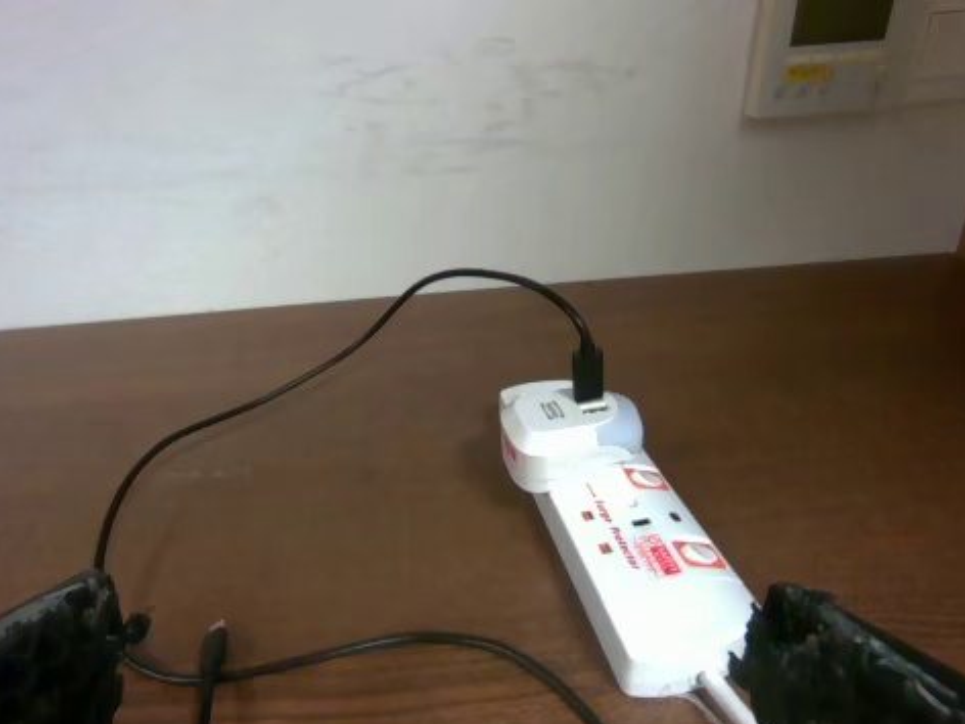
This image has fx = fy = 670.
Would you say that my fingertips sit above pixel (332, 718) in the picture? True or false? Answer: True
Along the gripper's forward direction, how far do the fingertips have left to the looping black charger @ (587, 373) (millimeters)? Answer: 235
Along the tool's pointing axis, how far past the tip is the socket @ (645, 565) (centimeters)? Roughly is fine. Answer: 16
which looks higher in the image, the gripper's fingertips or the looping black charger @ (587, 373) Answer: The looping black charger @ (587, 373)
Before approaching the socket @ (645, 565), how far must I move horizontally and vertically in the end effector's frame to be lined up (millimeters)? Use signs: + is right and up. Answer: 87, -128
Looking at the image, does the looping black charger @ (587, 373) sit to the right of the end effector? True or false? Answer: True
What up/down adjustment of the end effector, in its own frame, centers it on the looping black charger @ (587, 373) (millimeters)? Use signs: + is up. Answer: -72
